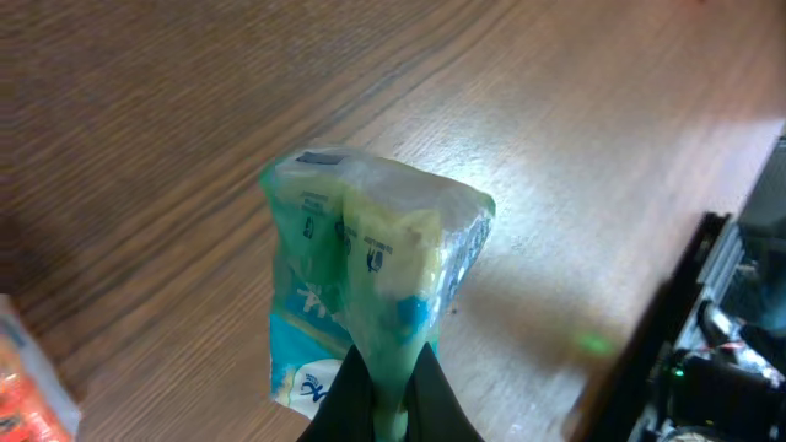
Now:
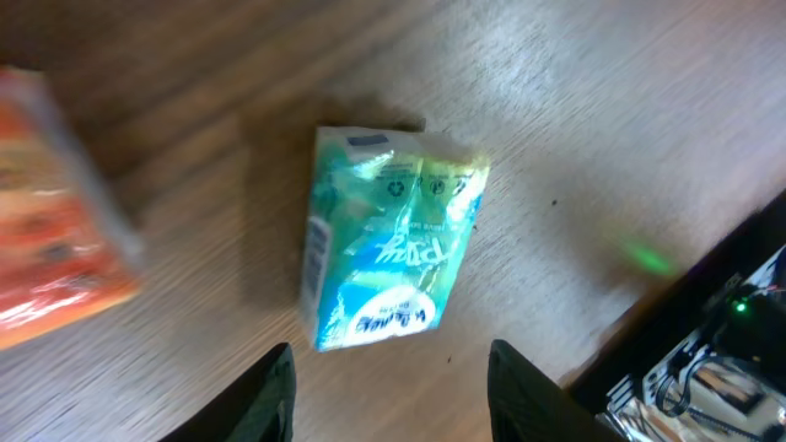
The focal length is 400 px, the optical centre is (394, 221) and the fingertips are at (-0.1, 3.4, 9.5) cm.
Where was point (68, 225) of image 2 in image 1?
[17, 403]
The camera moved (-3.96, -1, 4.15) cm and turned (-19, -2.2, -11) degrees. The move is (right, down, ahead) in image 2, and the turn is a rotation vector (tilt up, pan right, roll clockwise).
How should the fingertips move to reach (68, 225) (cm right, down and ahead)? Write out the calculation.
Match in image 1: (17, 403)
Lens distortion: small
Corrected for the turn = (17, 403) rotated by (19, 2.2, 11) degrees = (53, 192)
Parallax in y = 192 − 225 = -33 px
Pixels from centre = 192 − 221 = -29 px
Depth = (focal length × move down − pixels from centre × move ahead) / parallax = (400 × (-1) − (-29) × 4.15) / (-33) = (-400 − (-120.35)) / (-33) = -279.65 / (-33) = 8.5 cm
Right of the camera = (x − centre x) × depth / focal length = (68 − 394) × 8.5 / 400 = -6.9 cm
Down from the camera = (y − centre y) × depth / focal length = (225 − 221) × 8.5 / 400 = 0.1 cm
Offset = (right, down, depth) − fingertips = (-6.9, 0.1, 8.5) − (-0.1, 3.4, 9.5) = (-6.8, -3.3, -1.0) cm
Would closing now pinch that exact spot? no
